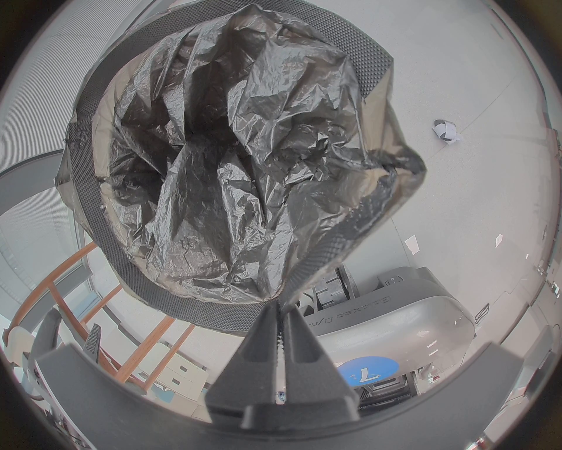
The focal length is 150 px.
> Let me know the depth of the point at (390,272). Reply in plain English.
The range from the camera to the point at (390,272) is 0.326m.
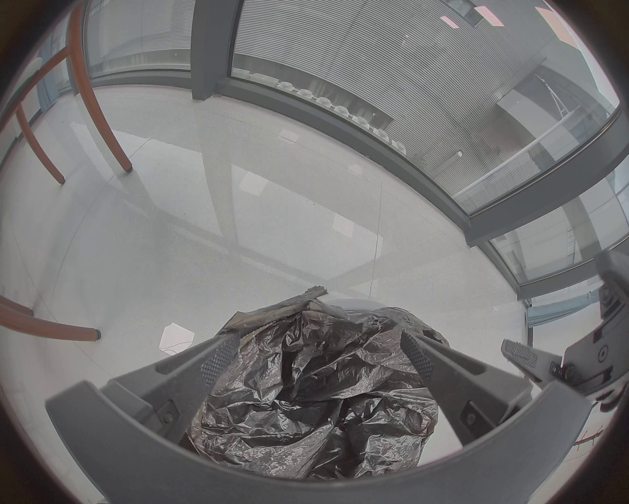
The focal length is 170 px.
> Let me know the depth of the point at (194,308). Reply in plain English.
The range from the camera to the point at (194,308) is 0.272m.
